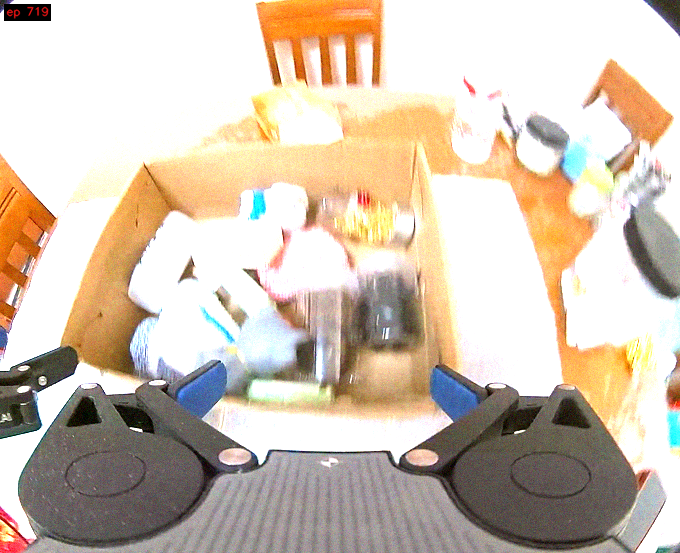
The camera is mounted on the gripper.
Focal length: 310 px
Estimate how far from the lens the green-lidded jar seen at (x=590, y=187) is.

28.6 centimetres

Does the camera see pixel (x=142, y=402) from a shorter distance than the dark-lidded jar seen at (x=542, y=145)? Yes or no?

yes

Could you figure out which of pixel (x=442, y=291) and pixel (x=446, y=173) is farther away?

pixel (x=446, y=173)

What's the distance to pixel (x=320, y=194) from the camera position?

30.6 centimetres

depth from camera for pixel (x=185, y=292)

26.1 centimetres

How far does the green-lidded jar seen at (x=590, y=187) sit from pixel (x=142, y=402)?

47.5 centimetres

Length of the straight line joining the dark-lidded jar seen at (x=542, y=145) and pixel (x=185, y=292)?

46.4 centimetres

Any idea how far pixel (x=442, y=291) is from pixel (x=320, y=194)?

17.2 centimetres

